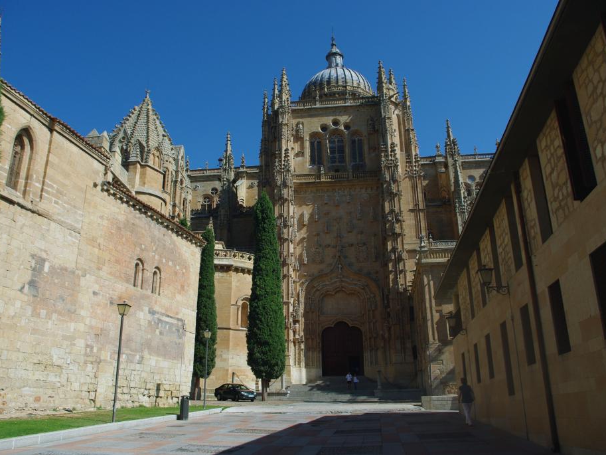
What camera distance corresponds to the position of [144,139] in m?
31.2

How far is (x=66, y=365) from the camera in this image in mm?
15673

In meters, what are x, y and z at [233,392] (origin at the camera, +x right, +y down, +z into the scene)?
(-4.07, 9.61, 30.27)

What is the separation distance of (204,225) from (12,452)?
138 feet

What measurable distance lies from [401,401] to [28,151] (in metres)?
23.1

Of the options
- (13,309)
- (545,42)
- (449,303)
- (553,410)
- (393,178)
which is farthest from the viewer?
(393,178)

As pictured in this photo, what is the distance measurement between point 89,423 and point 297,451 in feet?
20.0

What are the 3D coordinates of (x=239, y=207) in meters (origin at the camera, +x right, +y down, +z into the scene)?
(-5.94, -1.88, 48.80)

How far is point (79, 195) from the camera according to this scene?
684 inches

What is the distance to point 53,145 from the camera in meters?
16.4

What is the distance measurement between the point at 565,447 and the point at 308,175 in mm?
36569

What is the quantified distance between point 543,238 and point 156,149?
26.8 metres

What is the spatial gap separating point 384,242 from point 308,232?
6.15m

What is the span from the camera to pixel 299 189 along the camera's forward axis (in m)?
43.2

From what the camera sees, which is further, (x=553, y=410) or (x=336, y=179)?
(x=336, y=179)

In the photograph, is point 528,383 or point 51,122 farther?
point 51,122

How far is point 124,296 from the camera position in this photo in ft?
62.5

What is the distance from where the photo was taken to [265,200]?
119 feet

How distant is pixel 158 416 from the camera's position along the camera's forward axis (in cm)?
1540

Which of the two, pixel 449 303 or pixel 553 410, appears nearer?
pixel 553 410

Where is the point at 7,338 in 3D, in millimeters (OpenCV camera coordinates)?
(-7777, 2917, 13537)

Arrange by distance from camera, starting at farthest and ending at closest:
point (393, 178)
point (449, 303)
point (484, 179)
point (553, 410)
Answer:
point (393, 178) → point (449, 303) → point (484, 179) → point (553, 410)

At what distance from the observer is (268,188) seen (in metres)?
43.5
